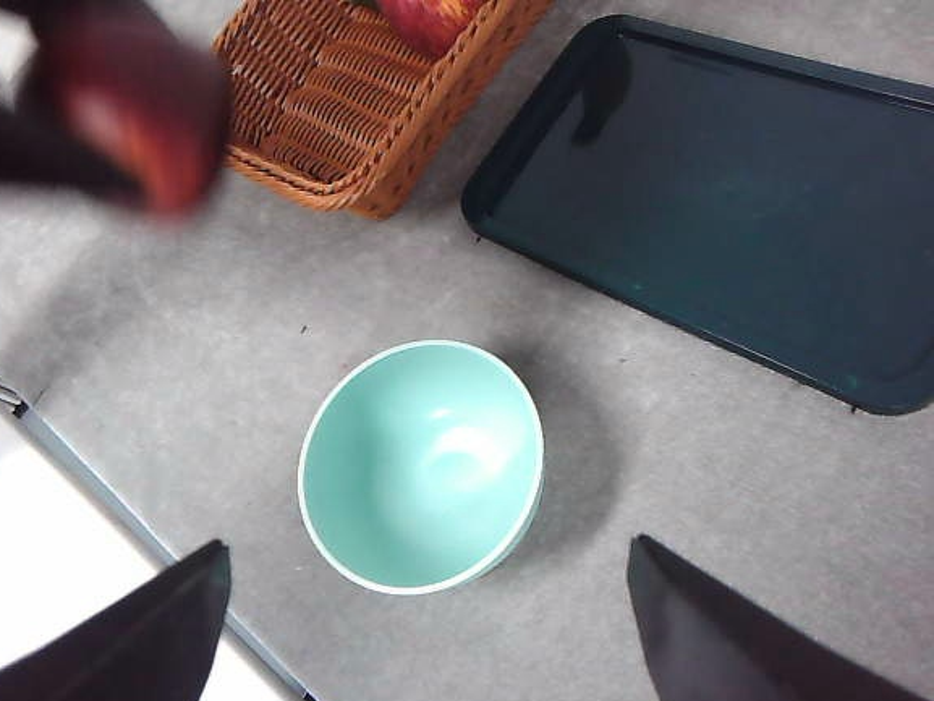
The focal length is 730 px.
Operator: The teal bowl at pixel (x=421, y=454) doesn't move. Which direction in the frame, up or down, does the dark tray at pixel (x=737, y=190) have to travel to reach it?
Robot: Down
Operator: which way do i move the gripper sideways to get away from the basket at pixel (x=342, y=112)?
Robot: Right
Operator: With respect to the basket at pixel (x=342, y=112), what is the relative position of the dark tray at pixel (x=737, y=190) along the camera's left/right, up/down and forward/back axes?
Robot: Right by 9 in, down by 3 in, back by 5 in
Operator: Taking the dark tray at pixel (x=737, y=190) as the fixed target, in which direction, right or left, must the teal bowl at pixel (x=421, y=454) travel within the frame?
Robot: Right
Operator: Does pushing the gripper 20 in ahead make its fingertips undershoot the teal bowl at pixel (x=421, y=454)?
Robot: No
